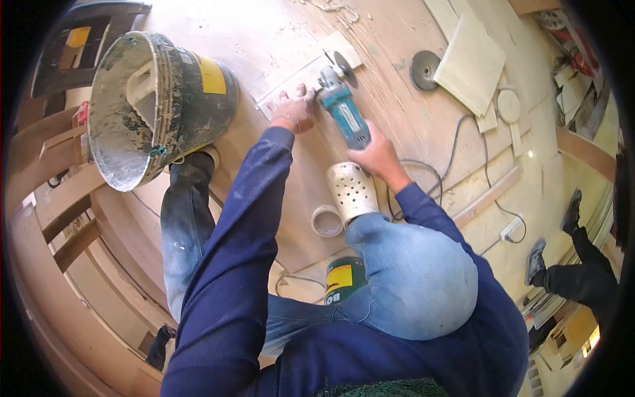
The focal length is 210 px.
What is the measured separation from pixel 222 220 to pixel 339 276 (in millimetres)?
466

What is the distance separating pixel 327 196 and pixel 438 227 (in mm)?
327

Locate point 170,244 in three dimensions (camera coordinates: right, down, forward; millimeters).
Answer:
(-338, 101, 369)

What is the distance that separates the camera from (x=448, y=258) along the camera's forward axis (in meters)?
0.17

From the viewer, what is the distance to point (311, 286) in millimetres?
786

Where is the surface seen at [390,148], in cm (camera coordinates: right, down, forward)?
(14.9, -10.7, 40.2)

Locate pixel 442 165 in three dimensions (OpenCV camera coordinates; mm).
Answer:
(362, -100, 514)

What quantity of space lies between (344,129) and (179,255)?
1.505 ft

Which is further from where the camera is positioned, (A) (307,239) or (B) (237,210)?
(A) (307,239)

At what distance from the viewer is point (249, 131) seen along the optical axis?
1.711 ft

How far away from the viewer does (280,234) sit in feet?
2.14

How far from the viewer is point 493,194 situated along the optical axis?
546 mm

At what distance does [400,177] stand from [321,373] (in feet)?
1.17

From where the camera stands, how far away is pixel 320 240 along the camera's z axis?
63.6 centimetres

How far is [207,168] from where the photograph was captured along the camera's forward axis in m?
0.48

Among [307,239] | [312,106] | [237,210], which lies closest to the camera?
[237,210]

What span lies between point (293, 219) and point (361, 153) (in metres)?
0.30

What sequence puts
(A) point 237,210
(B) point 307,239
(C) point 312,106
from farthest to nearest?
(B) point 307,239 > (C) point 312,106 > (A) point 237,210

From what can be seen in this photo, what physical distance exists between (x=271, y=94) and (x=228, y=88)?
0.370 feet

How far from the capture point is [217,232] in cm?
21.4

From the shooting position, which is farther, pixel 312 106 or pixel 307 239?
pixel 307 239

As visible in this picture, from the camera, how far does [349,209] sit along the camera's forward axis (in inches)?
20.48
